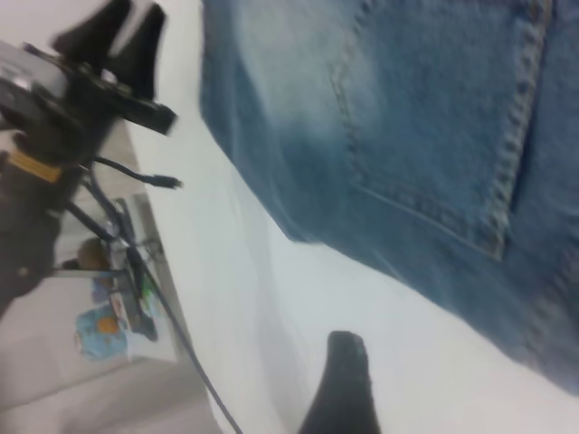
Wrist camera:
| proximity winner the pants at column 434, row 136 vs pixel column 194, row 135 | the pants at column 434, row 136 |
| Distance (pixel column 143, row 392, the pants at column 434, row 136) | 336.7 centimeters |
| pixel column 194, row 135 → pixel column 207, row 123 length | 12.9 centimeters |
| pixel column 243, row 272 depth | 61.8 centimeters |
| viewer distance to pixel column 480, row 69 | 24.1 centimeters |
